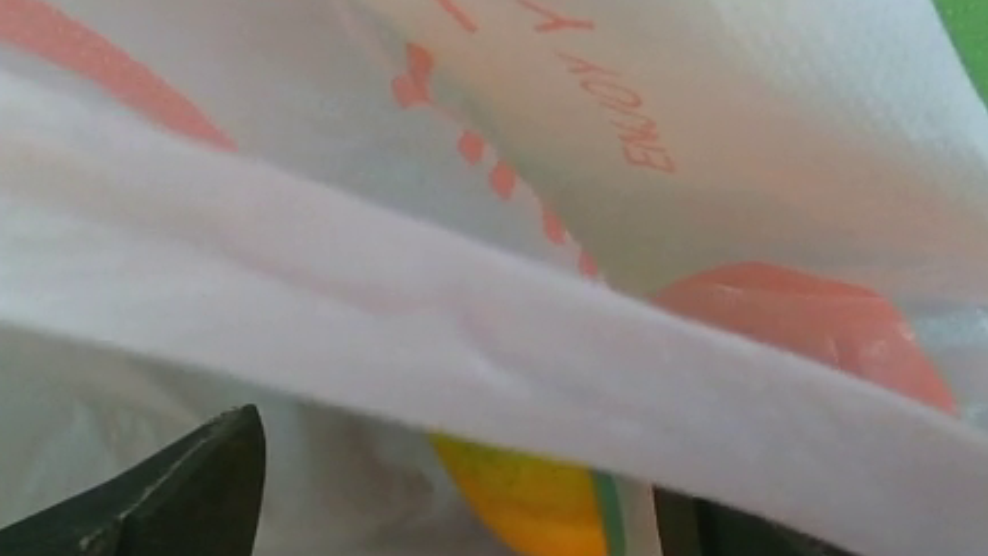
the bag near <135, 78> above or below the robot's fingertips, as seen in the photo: Above
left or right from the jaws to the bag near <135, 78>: Left
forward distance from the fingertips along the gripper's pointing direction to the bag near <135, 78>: 2.4 inches
